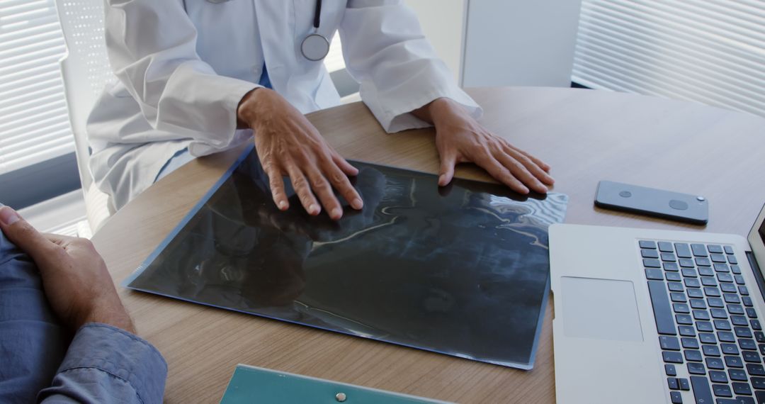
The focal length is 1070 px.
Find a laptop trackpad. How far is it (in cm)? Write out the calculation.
Pixel: (601, 309)
Edges: (562, 294), (639, 324)
Size in the image = sqrt((639 - 562)^2 + (324 - 294)^2) = 83 px
Actual size ≈ 8.5 cm
Depth = focal length * actual size / size in the image = 1070 * 8.5 / 83 = 109.6 cm
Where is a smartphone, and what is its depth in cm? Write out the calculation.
Pixel: (652, 202)
Edges: (596, 192), (708, 212)
Size in the image = sqrt((708 - 596)^2 + (212 - 192)^2) = 114 px
Actual size ≈ 13.3 cm
Depth = focal length * actual size / size in the image = 1070 * 13.3 / 114 = 124.8 cm
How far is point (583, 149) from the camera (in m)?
1.372
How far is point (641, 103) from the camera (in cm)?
148.4
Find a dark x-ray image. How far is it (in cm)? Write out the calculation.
Pixel: (370, 262)
Edges: (159, 247), (547, 275)
Size in the image = sqrt((547 - 159)^2 + (275 - 247)^2) = 389 px
Actual size ≈ 42.2 cm
Depth = focal length * actual size / size in the image = 1070 * 42.2 / 389 = 116.1 cm
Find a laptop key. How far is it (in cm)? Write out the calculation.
Pixel: (661, 307)
Edges: (654, 281), (669, 334)
Size in the image = sqrt((669 - 654)^2 + (334 - 281)^2) = 55 px
Actual size ≈ 5.7 cm
Depth = focal length * actual size / size in the image = 1070 * 5.7 / 55 = 110.9 cm
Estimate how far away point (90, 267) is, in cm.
110.4
